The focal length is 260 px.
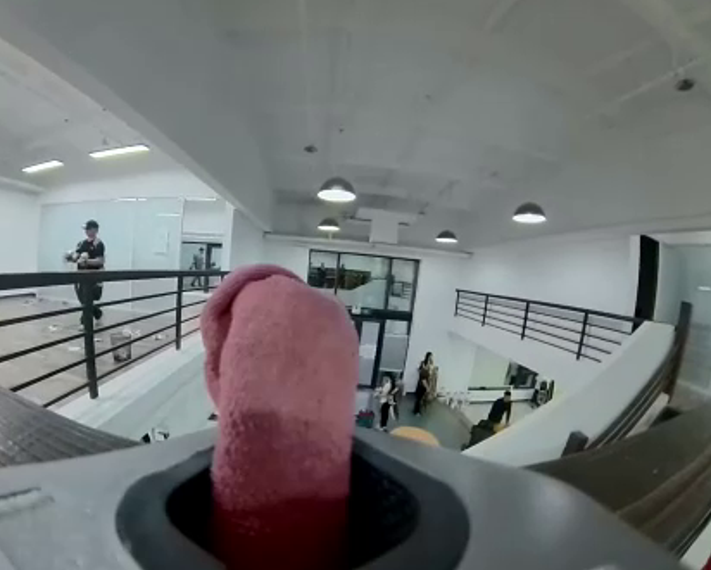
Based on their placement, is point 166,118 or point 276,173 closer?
point 166,118

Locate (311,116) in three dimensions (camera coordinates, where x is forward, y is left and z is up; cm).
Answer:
(354.7, 57.4, 256.6)

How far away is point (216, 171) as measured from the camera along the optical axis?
262.7 centimetres

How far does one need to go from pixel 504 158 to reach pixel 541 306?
2827 millimetres

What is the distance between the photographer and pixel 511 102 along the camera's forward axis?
292.1 centimetres

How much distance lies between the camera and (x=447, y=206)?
6.69 metres

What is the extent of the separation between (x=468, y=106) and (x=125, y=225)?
6.09 meters

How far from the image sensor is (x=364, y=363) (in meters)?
7.92

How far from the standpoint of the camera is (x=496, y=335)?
5921 millimetres

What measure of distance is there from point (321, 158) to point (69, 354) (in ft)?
16.54

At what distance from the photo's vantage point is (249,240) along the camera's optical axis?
5306 mm

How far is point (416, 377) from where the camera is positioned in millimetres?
7894

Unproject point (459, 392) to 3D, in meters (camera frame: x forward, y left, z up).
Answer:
(7.962, -3.423, -3.377)

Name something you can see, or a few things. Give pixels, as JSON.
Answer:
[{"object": "folded cloth", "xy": [282, 380]}]

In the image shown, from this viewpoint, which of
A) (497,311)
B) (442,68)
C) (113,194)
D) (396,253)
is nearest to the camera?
(442,68)

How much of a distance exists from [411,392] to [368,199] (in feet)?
19.22

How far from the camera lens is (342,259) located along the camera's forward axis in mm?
7622

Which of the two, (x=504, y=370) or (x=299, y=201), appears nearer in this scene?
(x=299, y=201)
